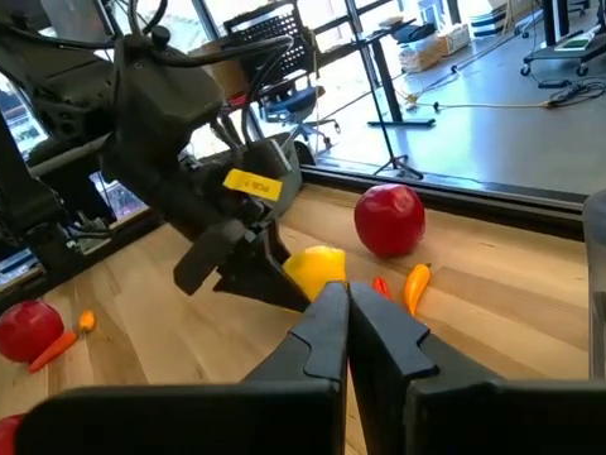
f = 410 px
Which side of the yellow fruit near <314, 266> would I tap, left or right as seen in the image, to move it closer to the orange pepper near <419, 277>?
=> left
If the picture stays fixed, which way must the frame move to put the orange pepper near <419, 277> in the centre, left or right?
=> right
